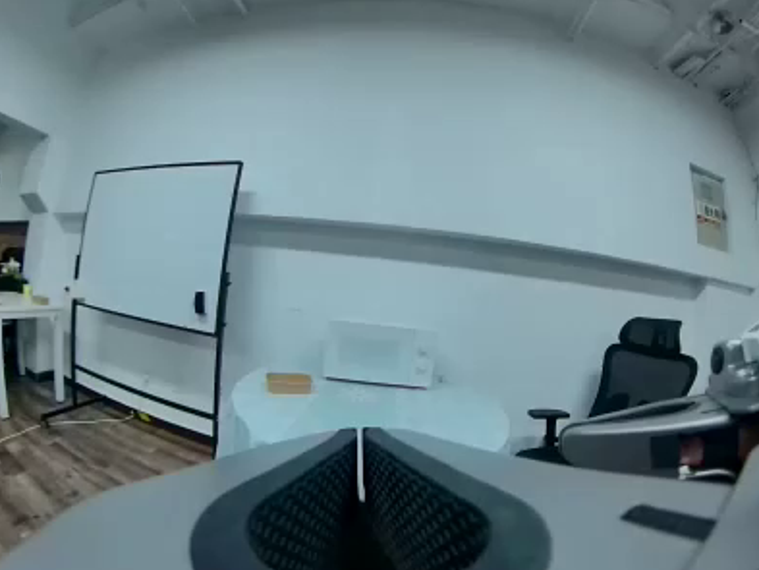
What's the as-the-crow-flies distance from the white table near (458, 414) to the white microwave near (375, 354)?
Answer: They're about 15.5 inches apart.
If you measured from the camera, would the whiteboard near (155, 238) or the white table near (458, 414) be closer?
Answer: The white table is the nearer one.
